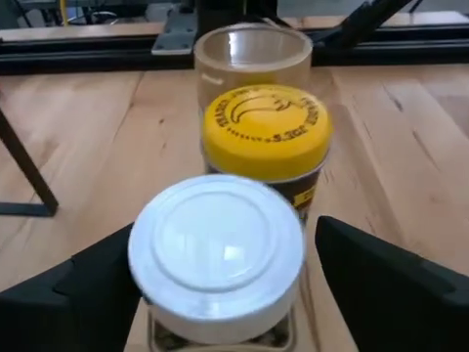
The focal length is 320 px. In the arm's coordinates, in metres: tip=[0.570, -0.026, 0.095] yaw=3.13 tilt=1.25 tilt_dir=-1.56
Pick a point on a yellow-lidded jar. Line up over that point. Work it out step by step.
Yellow-lidded jar: at (267, 121)
Going straight down, the gripper lands at: (236, 234)
Offset right in the picture: about 0.013 m
Offset up in the picture: about 0.025 m
Picture right, in the arm's axes = (cos(yaw), sin(yaw)) = (cos(3.13), sin(3.13)) = (-1.000, 0.012)
Picture up, in the arm's axes = (-sin(yaw), cos(yaw)) = (-0.012, -1.000)
Move = offset right * picture right + offset up * picture up = 0.013 * (-1.000, 0.012) + 0.025 * (-0.012, -1.000) = (-0.013, -0.025) m
Goal = tip + move = (0.570, -0.026) + (-0.013, -0.025) = (0.557, -0.051) m
Length of the move = sqrt((-0.013)^2 + (-0.025)^2) = 0.028 m
Lined up already (within 0.02 m)? 0.028 >= 0.02, so no
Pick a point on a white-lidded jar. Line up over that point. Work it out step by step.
White-lidded jar: at (217, 250)
Going straight down, the gripper lands at: (236, 234)
Offset right in the picture: about -0.007 m
Offset up in the picture: about -0.025 m
Picture right, in the arm's axes = (cos(yaw), sin(yaw)) = (cos(3.13), sin(3.13)) = (-1.000, 0.012)
Picture up, in the arm's axes = (-sin(yaw), cos(yaw)) = (-0.012, -1.000)
Move = offset right * picture right + offset up * picture up = -0.007 * (-1.000, 0.012) + (-0.025) * (-0.012, -1.000) = (0.007, 0.025) m
Goal = tip + move = (0.570, -0.026) + (0.007, 0.025) = (0.577, -0.001) m
Length of the move = sqrt(0.007^2 + 0.025^2) = 0.026 m
Lined up already (within 0.02 m)? 0.026 >= 0.02, so no
